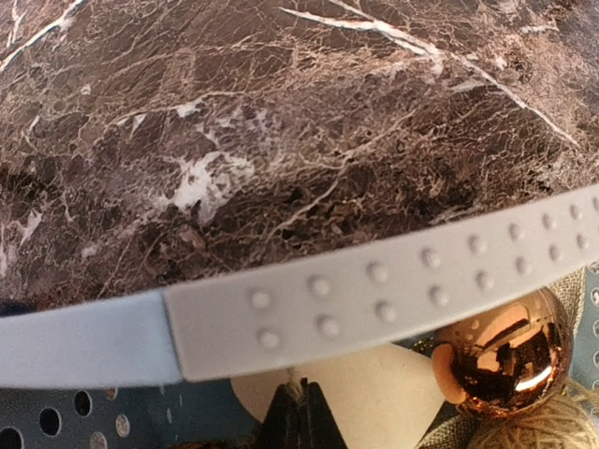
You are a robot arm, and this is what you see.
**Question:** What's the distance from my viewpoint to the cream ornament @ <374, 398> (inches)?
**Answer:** 3.8in

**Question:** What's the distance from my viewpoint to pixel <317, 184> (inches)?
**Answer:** 4.7in

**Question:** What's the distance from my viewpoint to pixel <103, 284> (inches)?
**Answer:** 4.6in

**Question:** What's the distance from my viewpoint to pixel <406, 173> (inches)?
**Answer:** 4.7in

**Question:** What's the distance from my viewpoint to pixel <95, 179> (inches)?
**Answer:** 4.8in

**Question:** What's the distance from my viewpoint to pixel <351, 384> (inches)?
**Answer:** 3.9in

